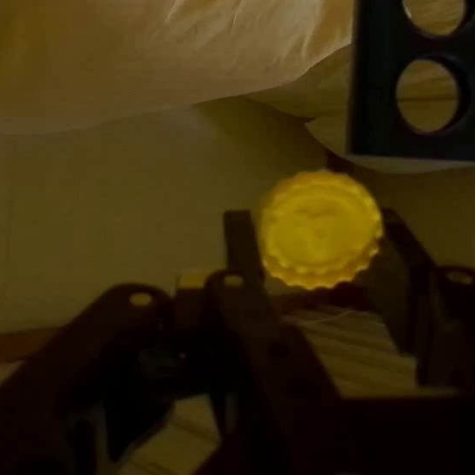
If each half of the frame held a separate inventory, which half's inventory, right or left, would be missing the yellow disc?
Left.
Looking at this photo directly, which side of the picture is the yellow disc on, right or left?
Right.
